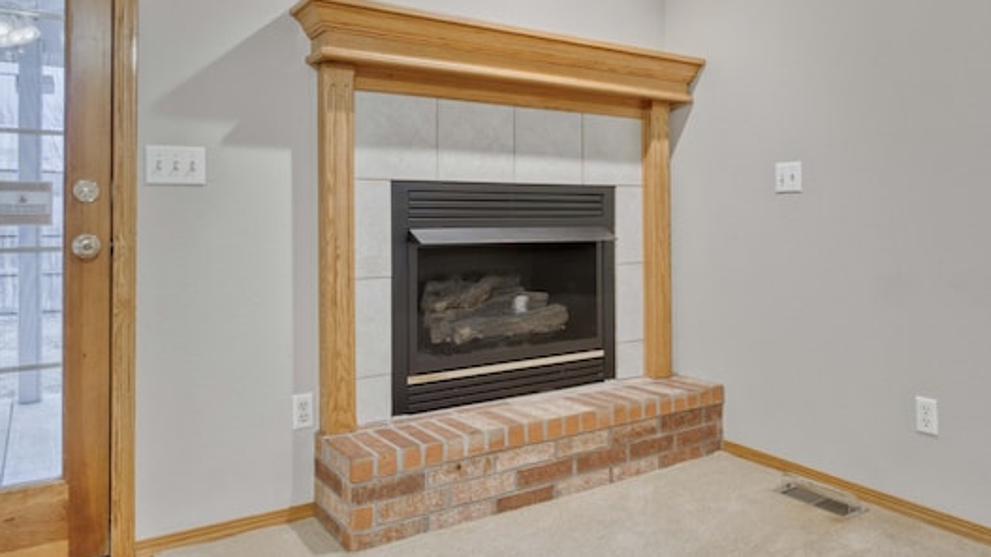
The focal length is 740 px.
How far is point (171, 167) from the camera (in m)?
2.264
